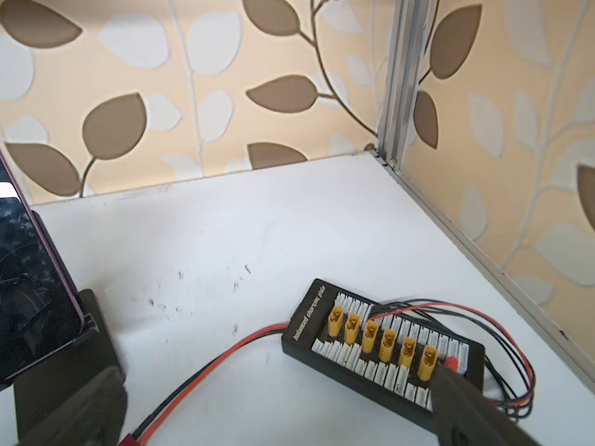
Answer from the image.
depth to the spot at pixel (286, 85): 46.2 cm
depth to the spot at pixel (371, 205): 40.7 cm
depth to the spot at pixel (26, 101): 38.6 cm
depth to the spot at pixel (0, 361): 19.2 cm
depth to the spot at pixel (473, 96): 38.2 cm
